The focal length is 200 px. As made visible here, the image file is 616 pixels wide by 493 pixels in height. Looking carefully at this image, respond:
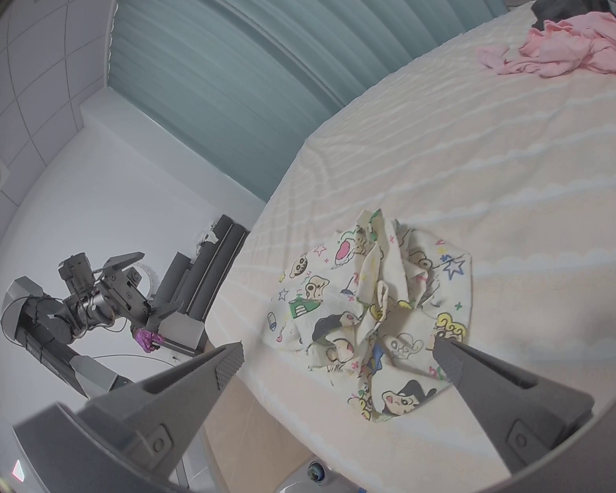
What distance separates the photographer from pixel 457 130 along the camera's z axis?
0.871 ft

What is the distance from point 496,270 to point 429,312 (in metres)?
0.077

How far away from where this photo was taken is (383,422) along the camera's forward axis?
5.91 inches

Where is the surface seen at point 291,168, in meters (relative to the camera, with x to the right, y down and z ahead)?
(-0.101, -0.455, 1.154)

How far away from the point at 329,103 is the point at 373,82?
0.361 metres

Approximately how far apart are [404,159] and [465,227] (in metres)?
0.218

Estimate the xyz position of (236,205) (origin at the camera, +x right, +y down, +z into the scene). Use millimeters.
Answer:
(-883, -492, 2434)

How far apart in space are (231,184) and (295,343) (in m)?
2.508

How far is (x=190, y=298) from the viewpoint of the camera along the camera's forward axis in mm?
1978

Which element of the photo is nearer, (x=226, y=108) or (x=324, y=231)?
(x=324, y=231)

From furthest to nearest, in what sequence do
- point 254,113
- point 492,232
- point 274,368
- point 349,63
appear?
1. point 254,113
2. point 349,63
3. point 274,368
4. point 492,232

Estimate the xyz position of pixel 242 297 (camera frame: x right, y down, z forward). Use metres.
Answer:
(-0.214, 0.162, 0.637)

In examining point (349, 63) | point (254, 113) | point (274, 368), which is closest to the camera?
point (274, 368)

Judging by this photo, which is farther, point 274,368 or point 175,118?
point 175,118

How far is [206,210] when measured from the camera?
7.472 feet

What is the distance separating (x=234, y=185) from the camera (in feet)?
8.012

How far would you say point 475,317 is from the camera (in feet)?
0.456

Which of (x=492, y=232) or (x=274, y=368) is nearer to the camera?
(x=492, y=232)

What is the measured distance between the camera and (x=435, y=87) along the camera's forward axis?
0.403 m

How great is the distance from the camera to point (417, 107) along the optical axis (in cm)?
42.4

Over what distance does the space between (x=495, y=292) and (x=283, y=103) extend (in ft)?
5.850

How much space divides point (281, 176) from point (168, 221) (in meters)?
1.380

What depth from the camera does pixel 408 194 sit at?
0.959 ft
